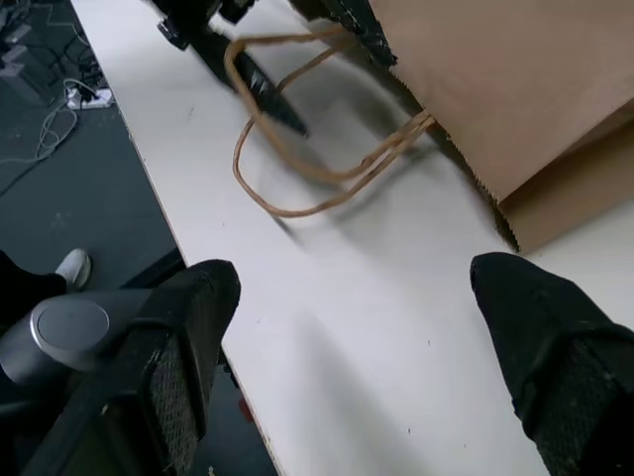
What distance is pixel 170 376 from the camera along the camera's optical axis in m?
0.063

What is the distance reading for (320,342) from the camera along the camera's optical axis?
16.7cm

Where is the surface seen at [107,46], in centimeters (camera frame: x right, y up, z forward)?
(-18.1, 17.0, 34.1)

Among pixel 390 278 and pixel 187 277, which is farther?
pixel 390 278

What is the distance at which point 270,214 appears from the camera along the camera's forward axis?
204 millimetres

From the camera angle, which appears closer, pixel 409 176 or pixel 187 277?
pixel 187 277

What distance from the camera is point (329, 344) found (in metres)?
0.166

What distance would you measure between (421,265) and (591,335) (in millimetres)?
106

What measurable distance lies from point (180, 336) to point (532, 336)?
0.209 feet

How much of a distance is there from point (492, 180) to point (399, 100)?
0.085m

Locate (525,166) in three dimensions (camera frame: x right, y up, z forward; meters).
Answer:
(0.079, 0.027, 0.144)

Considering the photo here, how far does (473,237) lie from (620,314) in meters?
0.057

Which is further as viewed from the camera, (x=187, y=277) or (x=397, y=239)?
(x=397, y=239)

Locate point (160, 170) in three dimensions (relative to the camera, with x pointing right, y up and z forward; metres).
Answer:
(-0.098, 0.044, 0.253)

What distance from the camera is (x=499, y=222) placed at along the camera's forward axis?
165 mm

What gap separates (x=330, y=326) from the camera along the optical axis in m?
0.169

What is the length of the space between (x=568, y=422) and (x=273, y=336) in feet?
0.415

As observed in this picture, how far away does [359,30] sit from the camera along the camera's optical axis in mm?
131

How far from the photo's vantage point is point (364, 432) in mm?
146

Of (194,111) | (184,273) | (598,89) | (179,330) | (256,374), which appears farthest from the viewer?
(194,111)

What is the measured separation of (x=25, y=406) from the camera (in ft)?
0.961

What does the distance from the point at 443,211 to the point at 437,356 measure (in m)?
0.064

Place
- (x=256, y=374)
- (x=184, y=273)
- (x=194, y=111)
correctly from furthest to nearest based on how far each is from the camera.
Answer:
(x=194, y=111) > (x=256, y=374) > (x=184, y=273)
